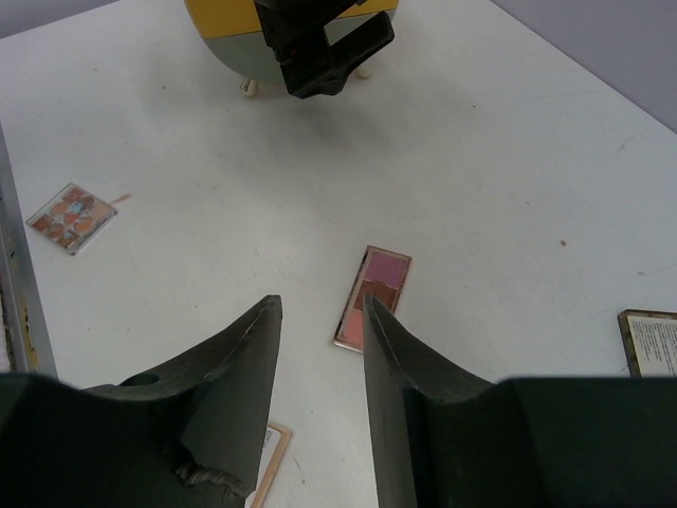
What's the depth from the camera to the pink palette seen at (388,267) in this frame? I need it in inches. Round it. About 16 in.
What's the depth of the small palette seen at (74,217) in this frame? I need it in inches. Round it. About 18 in.
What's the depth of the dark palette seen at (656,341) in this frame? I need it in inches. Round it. About 14 in.
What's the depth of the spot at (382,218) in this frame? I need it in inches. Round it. About 17 in.
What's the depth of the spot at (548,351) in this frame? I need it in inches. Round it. About 14 in.
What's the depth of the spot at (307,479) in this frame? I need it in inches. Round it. About 13 in.
